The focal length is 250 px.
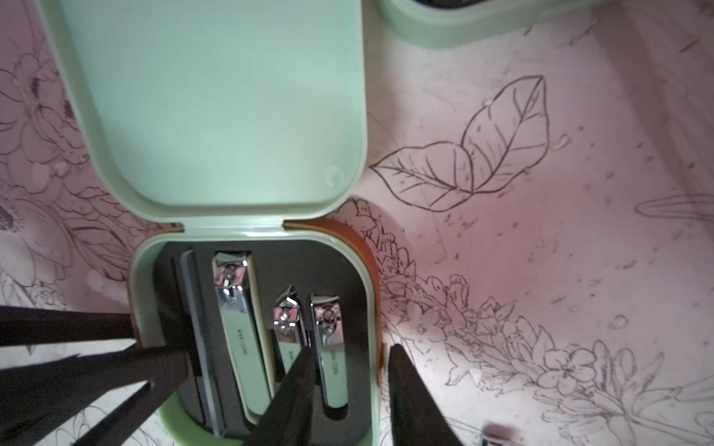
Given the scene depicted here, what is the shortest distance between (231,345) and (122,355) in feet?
0.122

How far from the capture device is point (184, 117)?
3.53 inches

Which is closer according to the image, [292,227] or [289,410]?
[289,410]

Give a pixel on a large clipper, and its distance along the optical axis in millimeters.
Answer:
(238,329), 108 millimeters

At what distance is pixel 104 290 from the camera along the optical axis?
0.449 feet

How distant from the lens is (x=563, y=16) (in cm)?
8.4

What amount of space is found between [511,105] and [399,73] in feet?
0.139

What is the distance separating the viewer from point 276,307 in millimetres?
106

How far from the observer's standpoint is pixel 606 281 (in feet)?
0.318

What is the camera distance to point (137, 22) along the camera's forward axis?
0.269 feet

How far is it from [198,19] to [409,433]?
0.135 meters

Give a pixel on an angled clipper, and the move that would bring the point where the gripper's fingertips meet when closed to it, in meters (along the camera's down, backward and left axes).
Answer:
(288, 321), offset (-0.010, -0.009, 0.027)

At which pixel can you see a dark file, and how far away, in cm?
(202,339), 11.5 cm

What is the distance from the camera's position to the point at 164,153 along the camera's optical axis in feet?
0.314

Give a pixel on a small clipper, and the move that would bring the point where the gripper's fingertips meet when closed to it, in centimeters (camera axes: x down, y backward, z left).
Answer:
[329, 347], offset (0.0, -1.0, 1.0)

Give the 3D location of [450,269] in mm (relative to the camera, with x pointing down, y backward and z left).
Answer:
(20, -105, -42)

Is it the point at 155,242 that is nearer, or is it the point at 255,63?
the point at 255,63

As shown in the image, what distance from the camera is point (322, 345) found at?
0.346 ft

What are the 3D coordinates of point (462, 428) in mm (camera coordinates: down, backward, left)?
(93, -118, -53)

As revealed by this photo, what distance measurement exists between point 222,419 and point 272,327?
0.195 ft

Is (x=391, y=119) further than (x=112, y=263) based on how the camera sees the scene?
No
